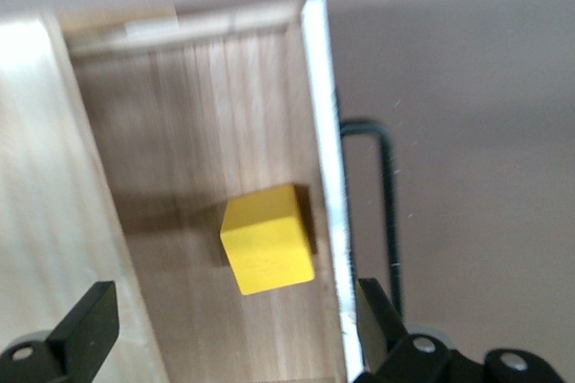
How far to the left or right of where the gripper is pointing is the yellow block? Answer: To line the gripper up with the yellow block, it needs to move 14 mm to the right.
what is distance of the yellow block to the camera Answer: From the viewpoint of this photo, the yellow block is 249 mm away.
